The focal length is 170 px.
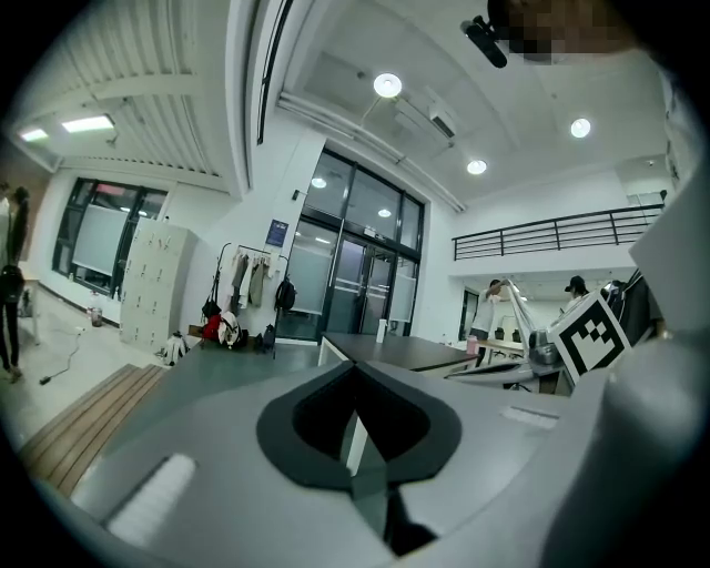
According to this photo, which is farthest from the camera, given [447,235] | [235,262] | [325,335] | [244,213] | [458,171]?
[447,235]

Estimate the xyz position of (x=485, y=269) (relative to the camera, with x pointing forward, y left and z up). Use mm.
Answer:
(4344, -3929, 404)

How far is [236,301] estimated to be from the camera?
2147 mm

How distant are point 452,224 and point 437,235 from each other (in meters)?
1.232

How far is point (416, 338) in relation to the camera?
69.63 inches

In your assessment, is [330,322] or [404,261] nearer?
[330,322]

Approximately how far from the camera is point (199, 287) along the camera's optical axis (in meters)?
2.084

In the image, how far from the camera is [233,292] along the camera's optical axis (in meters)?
2.005

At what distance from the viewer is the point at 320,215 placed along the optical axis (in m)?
3.353

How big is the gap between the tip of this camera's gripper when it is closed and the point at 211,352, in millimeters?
2659

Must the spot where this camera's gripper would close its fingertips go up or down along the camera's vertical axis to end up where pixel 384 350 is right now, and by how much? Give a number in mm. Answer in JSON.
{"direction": "down", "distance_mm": 428}

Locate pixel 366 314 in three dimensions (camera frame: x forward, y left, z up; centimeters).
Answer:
(399.0, -26.6, -77.8)

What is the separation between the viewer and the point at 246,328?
7.892 feet

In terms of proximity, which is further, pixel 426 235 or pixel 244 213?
pixel 426 235

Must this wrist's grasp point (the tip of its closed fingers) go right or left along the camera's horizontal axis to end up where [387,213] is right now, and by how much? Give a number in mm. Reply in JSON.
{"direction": "right", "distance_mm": 887}

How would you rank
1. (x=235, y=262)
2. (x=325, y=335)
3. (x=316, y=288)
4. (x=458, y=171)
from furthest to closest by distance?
(x=458, y=171) → (x=316, y=288) → (x=235, y=262) → (x=325, y=335)

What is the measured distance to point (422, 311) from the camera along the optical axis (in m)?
4.461

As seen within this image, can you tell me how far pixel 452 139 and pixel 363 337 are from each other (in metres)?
4.989

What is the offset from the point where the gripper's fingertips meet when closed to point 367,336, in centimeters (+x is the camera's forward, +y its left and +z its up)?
(141.2, -10.5, -45.6)

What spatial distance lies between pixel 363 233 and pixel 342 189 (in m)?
1.213

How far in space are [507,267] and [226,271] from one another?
6.414 m

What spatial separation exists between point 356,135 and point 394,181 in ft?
5.625

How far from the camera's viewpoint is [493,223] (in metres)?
4.333

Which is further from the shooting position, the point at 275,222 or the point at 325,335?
the point at 275,222

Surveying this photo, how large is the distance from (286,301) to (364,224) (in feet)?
8.691

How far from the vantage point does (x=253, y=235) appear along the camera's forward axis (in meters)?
2.520

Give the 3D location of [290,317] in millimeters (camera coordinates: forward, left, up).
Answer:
(3126, 1283, -697)
